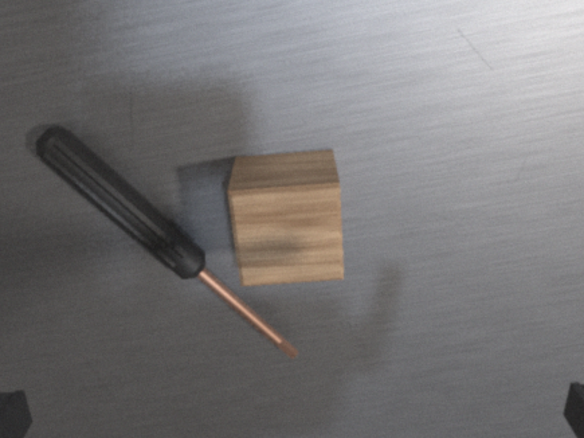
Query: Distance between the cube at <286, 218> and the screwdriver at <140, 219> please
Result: 5.9 centimeters
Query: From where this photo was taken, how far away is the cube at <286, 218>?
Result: 18.9 centimeters
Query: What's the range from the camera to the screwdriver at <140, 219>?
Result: 21.4 centimeters
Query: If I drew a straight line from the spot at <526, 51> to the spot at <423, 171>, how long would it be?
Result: 5.3 centimeters
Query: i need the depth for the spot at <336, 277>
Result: 19.9 centimeters
